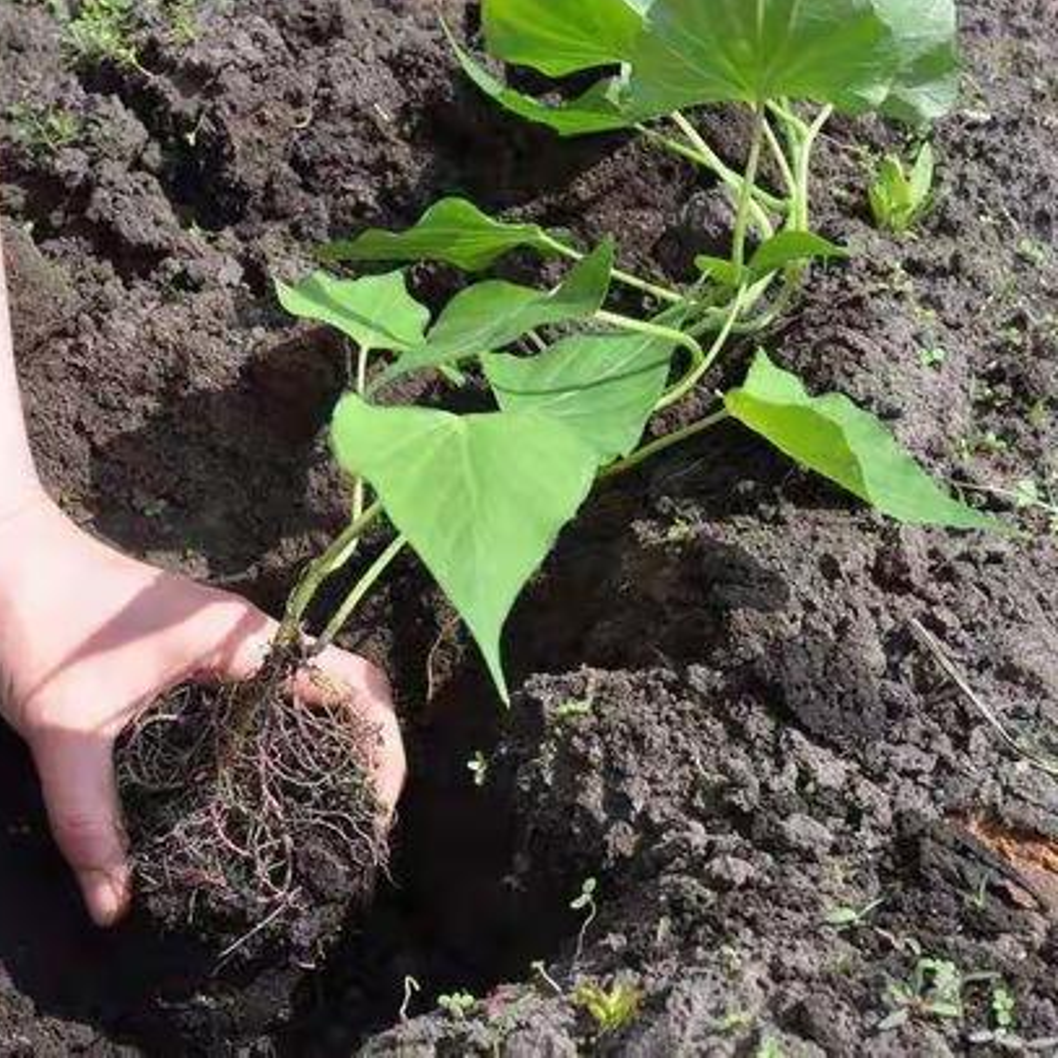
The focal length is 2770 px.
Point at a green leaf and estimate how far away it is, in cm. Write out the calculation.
Pixel: (471, 497)
Edge pixels: (347, 396), (539, 565)
Size in pixels = √((539 − 347)² + (565 − 396)²) = 256 px
Physical size ≈ 6.9 cm
Distance from the camera = focal length × physical size ÷ size in pixels = 2770 × 6.9 ÷ 256 = 74.7 cm
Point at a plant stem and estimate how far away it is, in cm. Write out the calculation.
Pixel: (747, 188)
Edge pixels: (734, 263), (762, 107)
Size in pixels = √((762 − 734)² + (263 − 107)²) = 158 px
Physical size ≈ 5.0 cm
Distance from the camera = focal length × physical size ÷ size in pixels = 2770 × 5.0 ÷ 158 = 87.7 cm
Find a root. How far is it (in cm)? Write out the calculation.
Pixel: (250, 812)
Edge pixels: (165, 697), (336, 926)
Size in pixels = √((336 − 165)² + (926 − 697)²) = 286 px
Physical size ≈ 8.9 cm
Distance from the camera = focal length × physical size ÷ size in pixels = 2770 × 8.9 ÷ 286 = 86.2 cm
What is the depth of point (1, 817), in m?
0.91
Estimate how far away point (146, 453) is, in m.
0.96
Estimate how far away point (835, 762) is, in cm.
81.1
